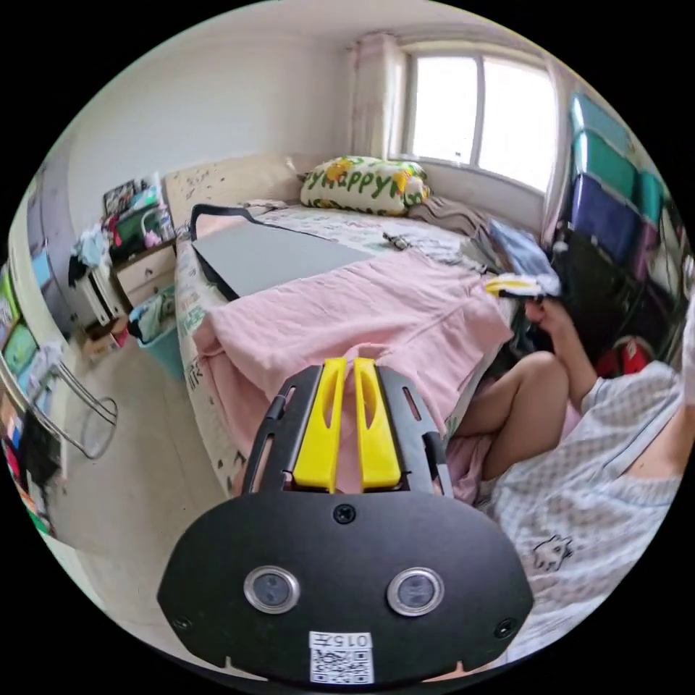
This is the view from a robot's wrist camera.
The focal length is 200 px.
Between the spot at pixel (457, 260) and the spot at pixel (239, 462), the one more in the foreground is the spot at pixel (239, 462).
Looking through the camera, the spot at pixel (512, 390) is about 431 mm away.
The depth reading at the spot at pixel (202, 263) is 709 mm.
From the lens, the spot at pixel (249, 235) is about 952 mm away.
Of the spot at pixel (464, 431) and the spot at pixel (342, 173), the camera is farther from the spot at pixel (342, 173).
